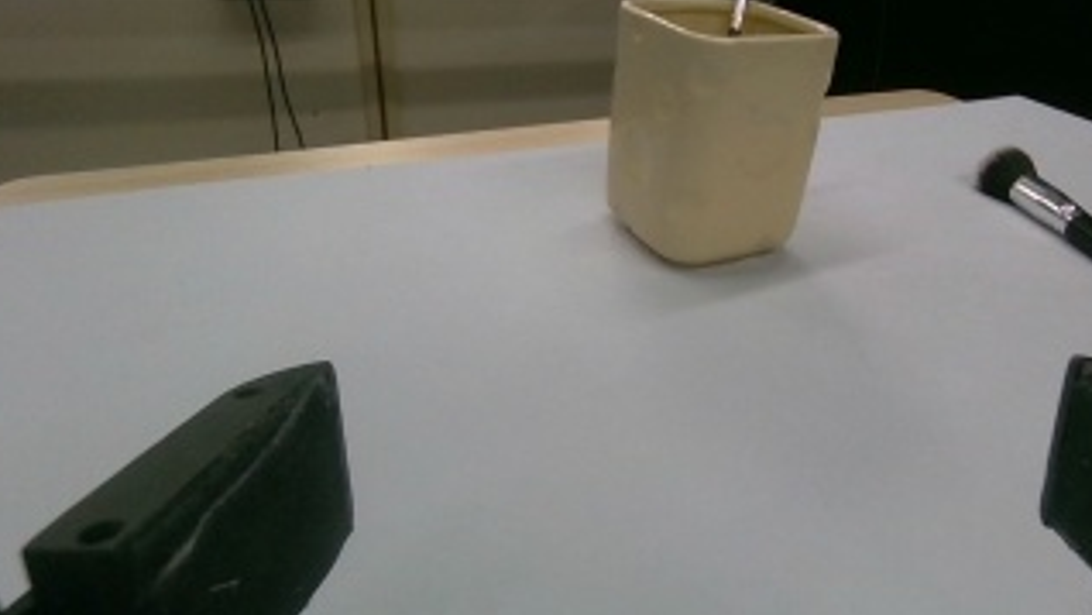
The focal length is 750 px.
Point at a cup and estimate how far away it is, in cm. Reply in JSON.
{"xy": [715, 91], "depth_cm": 30.9}
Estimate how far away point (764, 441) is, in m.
0.263
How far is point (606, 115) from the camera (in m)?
1.802
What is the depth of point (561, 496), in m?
0.234
